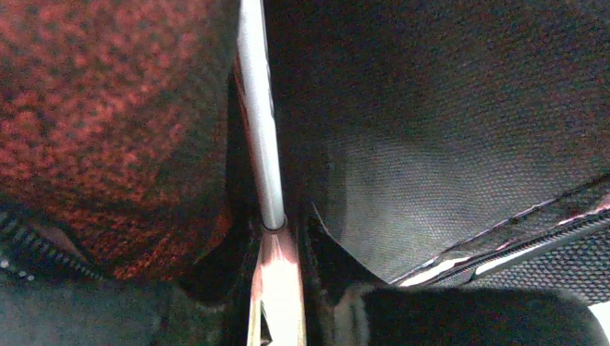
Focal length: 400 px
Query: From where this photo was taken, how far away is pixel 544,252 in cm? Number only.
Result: 13.2
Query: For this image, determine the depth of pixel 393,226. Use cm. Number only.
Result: 17.0
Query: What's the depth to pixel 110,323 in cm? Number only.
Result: 3.2
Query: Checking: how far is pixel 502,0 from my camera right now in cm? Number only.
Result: 11.7
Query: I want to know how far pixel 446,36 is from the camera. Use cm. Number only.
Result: 13.2
